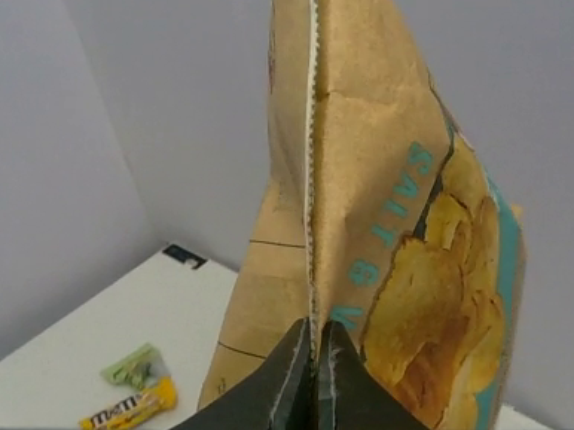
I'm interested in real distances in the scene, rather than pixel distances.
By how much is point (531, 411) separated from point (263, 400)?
0.761 m

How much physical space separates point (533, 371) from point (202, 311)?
567mm

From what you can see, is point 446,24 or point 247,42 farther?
point 247,42

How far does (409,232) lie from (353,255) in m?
0.022

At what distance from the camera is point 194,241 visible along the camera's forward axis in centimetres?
115.6

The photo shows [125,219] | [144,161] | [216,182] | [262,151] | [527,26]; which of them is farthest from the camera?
[125,219]

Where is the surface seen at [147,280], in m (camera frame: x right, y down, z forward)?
(-0.263, 0.126, 1.132)

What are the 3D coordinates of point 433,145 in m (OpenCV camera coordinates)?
(0.039, -0.018, 0.152)

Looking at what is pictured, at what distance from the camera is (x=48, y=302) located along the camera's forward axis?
3.631 feet

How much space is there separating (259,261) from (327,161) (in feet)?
0.167

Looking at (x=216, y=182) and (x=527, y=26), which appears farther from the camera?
(x=216, y=182)

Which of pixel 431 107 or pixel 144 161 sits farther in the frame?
pixel 144 161

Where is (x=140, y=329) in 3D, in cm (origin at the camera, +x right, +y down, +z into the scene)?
(-25.2, 19.9, 102.1)

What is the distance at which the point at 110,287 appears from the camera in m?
1.134

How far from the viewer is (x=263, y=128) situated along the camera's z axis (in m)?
0.828

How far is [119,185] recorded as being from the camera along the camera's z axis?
1151 millimetres

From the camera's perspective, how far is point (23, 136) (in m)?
0.996

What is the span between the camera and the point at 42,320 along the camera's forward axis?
3.626ft

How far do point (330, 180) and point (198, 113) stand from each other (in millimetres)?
810

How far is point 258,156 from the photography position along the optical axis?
87.0cm

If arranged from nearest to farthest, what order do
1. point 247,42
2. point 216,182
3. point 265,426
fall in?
point 265,426, point 247,42, point 216,182

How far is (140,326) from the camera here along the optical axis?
3.364ft

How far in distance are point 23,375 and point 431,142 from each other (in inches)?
38.98
